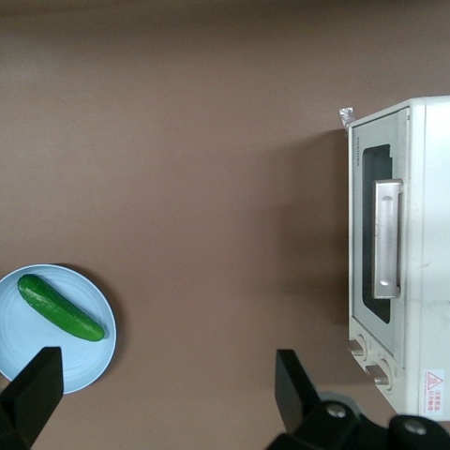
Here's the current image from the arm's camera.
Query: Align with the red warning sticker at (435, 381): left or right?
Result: Right.
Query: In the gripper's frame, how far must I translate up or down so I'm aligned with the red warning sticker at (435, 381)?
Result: Down: 14.8 cm.
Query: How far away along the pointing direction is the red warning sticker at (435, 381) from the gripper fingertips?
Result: Approximately 22.4 cm.
